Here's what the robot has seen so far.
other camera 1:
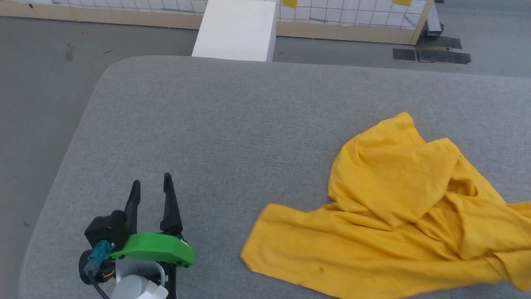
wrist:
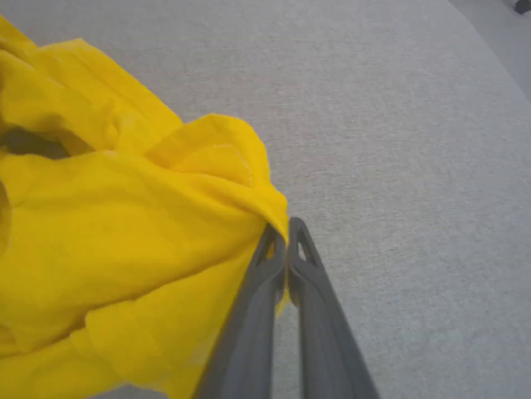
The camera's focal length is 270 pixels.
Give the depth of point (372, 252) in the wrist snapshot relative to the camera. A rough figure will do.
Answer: 18 centimeters.
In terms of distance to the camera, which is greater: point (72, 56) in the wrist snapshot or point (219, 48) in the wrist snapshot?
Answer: Point (219, 48) in the wrist snapshot.
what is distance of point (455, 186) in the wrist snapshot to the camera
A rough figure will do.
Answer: 21 centimeters.
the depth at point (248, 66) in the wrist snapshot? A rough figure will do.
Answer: 23 centimeters.
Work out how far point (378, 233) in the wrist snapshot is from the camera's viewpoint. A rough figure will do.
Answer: 19 centimeters.
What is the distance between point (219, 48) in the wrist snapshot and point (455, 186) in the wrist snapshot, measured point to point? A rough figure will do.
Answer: 23 centimeters.
